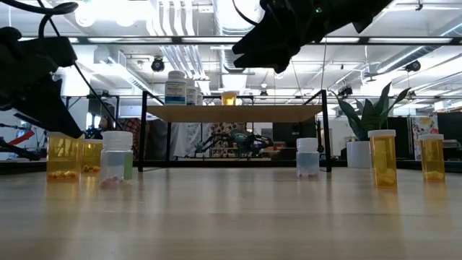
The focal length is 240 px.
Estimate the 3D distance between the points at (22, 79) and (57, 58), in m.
0.09
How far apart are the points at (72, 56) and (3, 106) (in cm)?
12.4
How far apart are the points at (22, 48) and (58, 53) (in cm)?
3.8
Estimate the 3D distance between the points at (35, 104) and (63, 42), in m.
0.10
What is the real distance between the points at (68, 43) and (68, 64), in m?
0.05
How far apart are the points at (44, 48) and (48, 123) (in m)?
0.10
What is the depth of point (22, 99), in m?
0.26
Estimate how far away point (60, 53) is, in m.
0.32
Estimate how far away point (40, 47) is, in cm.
30.4
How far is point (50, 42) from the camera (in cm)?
31.2
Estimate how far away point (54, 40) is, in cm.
31.5
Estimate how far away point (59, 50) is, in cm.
31.9
